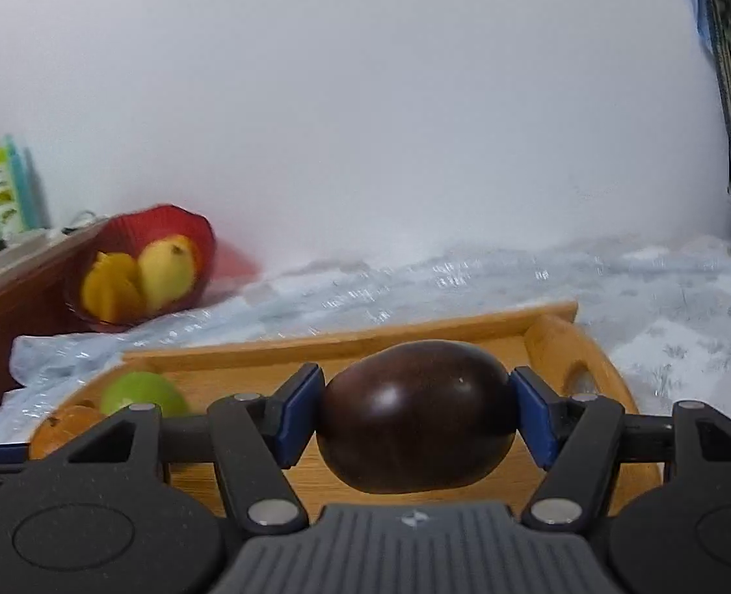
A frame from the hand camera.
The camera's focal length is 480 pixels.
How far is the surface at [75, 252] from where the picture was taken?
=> about 606 mm
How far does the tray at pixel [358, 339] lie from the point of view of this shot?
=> about 359 mm
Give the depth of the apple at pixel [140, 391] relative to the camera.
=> about 268 mm
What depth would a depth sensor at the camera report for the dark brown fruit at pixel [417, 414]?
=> about 115 mm
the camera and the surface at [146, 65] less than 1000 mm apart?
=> yes
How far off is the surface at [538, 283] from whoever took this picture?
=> about 449 mm
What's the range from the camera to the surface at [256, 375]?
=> about 368 mm
